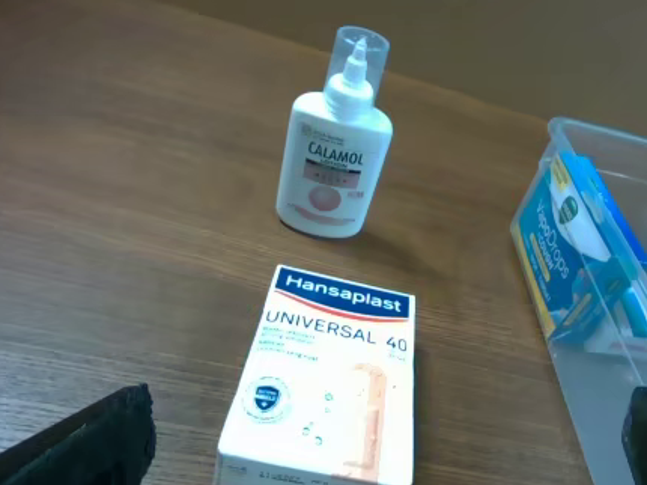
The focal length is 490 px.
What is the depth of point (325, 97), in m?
0.283
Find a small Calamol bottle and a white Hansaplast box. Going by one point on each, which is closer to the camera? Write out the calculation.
Small Calamol bottle: pixel (339, 130), depth ≈ 28.7 cm
White Hansaplast box: pixel (316, 446), depth ≈ 20.3 cm
Depths: 20.3 < 28.7
Closer: white Hansaplast box
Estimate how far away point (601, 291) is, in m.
0.302
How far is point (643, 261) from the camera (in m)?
0.294
